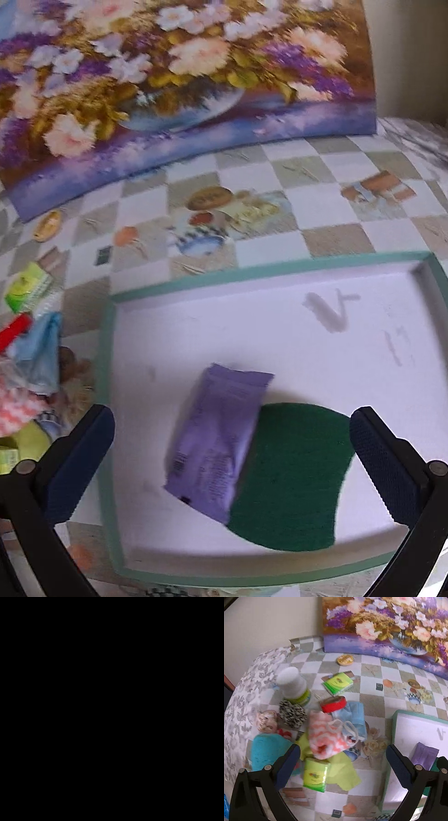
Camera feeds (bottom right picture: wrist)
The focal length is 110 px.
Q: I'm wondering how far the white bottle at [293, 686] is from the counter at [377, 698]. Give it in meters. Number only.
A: 0.201
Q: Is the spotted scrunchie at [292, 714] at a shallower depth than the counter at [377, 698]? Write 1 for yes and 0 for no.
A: 1
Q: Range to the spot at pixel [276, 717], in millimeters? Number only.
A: 254
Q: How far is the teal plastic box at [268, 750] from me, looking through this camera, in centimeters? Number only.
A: 13.6
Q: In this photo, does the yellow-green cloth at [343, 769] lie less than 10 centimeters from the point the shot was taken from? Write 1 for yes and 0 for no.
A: 0
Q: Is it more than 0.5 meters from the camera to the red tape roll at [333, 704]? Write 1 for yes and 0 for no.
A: 0
